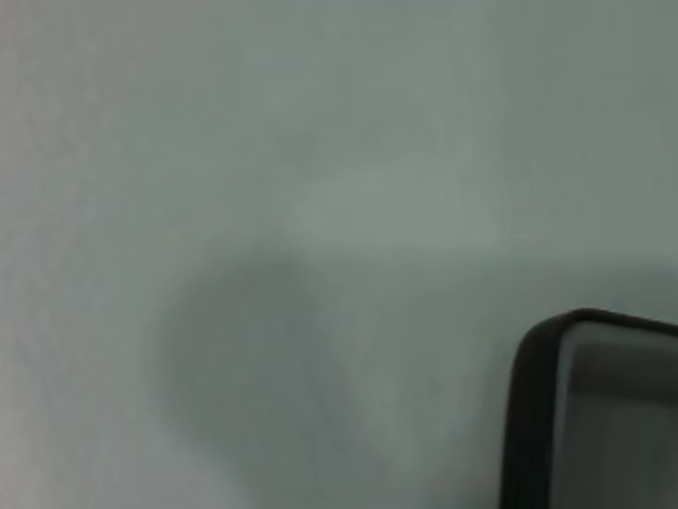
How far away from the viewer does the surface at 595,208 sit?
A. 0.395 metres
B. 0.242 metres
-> B
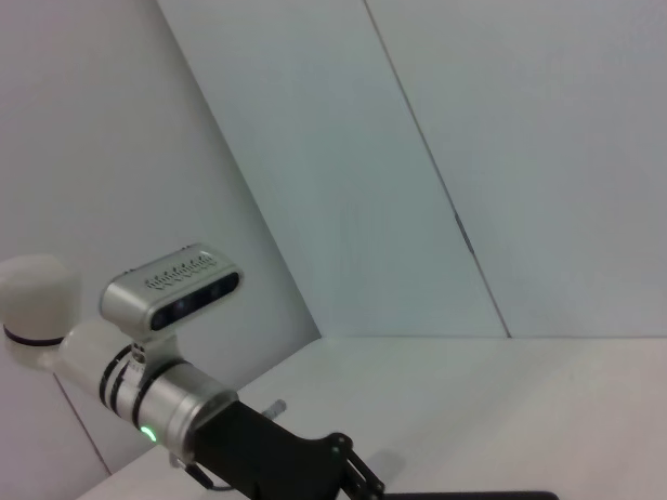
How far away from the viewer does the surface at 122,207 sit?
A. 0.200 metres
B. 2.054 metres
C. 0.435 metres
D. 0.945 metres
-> D
